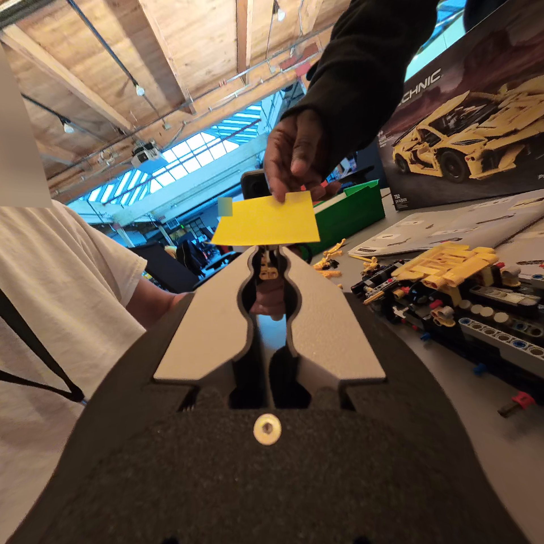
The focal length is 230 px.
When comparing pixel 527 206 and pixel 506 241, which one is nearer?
pixel 506 241

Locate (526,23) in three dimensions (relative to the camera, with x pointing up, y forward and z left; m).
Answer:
(0.324, 0.297, -0.331)

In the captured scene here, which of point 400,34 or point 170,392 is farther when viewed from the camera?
point 400,34

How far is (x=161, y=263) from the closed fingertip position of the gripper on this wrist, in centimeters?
125.8

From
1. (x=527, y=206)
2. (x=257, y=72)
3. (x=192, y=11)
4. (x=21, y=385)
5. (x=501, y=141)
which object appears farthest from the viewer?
(x=257, y=72)

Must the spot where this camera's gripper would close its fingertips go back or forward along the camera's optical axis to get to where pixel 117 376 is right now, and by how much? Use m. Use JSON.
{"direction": "back", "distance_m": 0.088}

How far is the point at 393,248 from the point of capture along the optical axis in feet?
1.349

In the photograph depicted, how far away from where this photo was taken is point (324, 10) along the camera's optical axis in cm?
390.0

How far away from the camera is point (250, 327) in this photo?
3.10 inches

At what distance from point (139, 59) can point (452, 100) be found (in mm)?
4468

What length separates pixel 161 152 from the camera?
15.765 feet

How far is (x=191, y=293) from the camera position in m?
0.094

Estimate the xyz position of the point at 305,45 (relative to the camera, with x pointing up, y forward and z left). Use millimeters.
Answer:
(4345, 4378, -644)

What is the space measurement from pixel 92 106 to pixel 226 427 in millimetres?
4734

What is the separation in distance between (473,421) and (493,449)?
0.016m

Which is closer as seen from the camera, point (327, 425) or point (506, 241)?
point (327, 425)

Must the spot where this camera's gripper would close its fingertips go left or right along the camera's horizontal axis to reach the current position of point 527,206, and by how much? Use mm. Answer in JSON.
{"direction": "right", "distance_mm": 341}

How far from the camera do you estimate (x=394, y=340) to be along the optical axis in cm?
7.5

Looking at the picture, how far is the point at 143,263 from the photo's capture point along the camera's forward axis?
15.95 inches

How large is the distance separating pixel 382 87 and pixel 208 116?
5.619 metres

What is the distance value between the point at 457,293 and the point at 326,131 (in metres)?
0.214

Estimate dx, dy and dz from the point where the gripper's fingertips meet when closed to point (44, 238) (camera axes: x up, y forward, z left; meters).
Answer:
(0.025, 0.119, 0.270)

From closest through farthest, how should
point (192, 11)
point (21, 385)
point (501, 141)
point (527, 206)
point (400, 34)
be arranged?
point (21, 385) → point (400, 34) → point (527, 206) → point (501, 141) → point (192, 11)

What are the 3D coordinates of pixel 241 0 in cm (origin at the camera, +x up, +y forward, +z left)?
(359.9, 302.2, 40.7)

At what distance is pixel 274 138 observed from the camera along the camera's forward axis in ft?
0.824

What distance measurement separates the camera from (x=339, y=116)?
0.837 feet

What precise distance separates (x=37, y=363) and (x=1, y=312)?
0.055m
